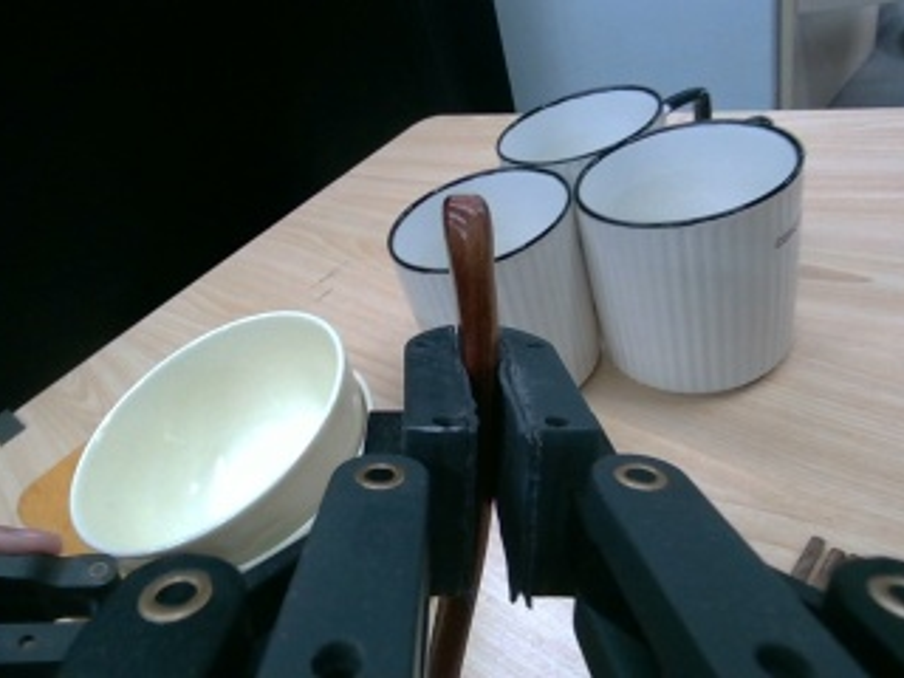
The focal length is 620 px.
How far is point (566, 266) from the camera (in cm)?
26.4
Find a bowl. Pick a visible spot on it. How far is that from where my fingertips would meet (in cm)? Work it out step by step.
Where the fingertips would meet: pixel (470, 374), depth ≈ 11.2 cm
Bowl: pixel (221, 444), depth ≈ 29.2 cm
Forward = object depth − fingertip depth = 29.2 − 11.2 = 18.0 cm
Right of the fingertips ≈ -10.4 cm
Down from the fingertips ≈ 4.4 cm
Straight-line distance = √(forward² + right² + down²) = √(18.0² + (-10.4)² + 4.4²) = 21.2 cm
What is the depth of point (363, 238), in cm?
52.3
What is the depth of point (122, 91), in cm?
120.3
